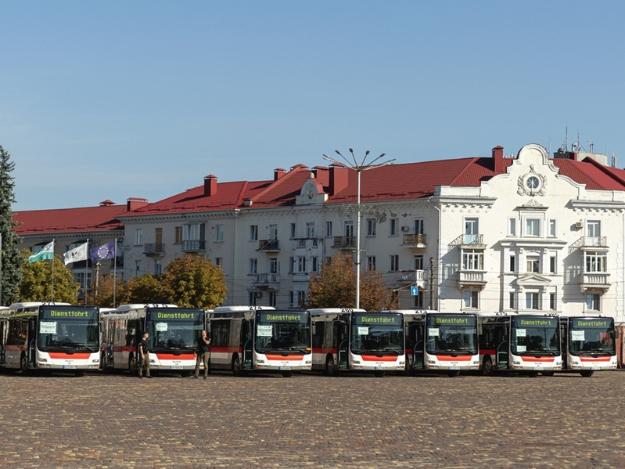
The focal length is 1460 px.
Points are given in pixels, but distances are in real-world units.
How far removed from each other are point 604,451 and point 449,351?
34695mm

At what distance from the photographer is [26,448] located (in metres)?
18.1

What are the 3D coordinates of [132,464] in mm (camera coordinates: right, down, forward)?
(-2038, 2606, 16486)

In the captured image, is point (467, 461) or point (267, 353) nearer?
point (467, 461)

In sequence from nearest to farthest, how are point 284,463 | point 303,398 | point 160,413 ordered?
point 284,463 → point 160,413 → point 303,398

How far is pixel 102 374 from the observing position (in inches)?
2055

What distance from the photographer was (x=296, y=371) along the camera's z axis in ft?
182

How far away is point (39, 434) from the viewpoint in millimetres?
20271

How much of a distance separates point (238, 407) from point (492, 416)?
501cm

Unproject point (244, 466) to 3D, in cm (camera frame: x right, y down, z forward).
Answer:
(-77, 263, 1656)

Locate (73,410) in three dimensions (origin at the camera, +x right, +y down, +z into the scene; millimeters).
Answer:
(-4314, 3185, 26289)

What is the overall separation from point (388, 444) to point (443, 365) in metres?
34.1

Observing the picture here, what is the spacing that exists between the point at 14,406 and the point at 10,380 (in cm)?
1539

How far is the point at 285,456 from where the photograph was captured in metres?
17.7

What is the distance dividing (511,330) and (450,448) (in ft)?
122

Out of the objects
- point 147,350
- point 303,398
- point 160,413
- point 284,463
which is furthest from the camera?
point 147,350

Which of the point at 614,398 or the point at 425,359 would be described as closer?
the point at 614,398

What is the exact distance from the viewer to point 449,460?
17551 mm

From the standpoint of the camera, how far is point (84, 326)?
4765cm

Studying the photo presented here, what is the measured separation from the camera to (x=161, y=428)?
22.0 meters

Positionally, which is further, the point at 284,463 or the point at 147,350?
the point at 147,350

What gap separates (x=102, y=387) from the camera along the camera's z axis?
123 ft

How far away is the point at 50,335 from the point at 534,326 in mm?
19056
